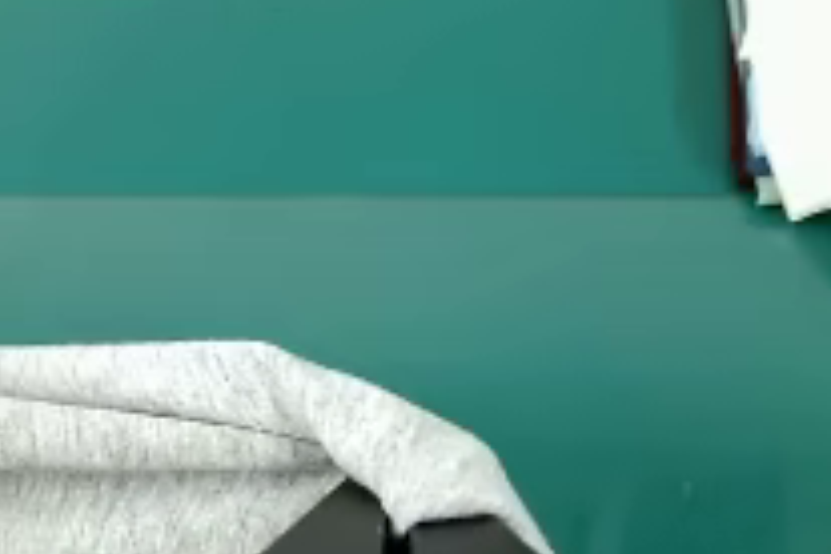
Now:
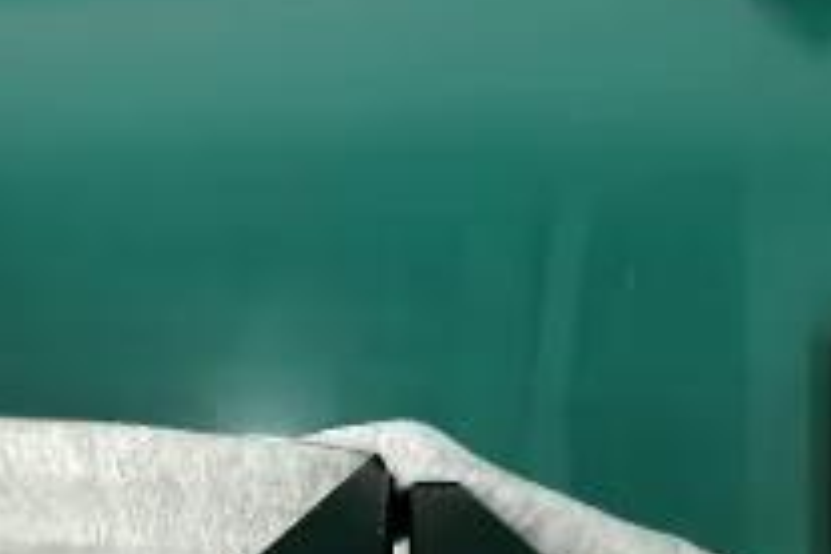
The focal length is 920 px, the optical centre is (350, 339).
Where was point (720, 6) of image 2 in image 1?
[774, 266]
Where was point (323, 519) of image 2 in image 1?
on the gripper
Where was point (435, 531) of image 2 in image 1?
on the gripper
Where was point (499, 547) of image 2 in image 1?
on the gripper
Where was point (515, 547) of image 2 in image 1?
on the gripper
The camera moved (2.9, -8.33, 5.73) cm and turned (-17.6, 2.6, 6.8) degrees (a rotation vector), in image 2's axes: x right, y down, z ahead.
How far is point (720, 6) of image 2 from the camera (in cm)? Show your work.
Match in image 1: (774, 266)
Lens distortion: small
Corrected for the turn = (774, 266) rotated by (17.6, -2.6, -6.8) degrees = (728, -83)
Disparity in y = -83 − 6 = -89 px
Pixels from centre = -83 − 339 = -422 px
Depth = (focal length × move down − pixels from centre × move ahead) ÷ disparity = (920 × (-8.33) − (-422) × 5.73) ÷ (-89) = (-7663.6 − (-2418.06)) ÷ (-89) = -5245.54 ÷ (-89) = 58.9 cm
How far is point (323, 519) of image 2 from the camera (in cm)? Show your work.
Match in image 1: it moves with the camera, so can't triangulate
Estimated depth ≈ 13.4 cm
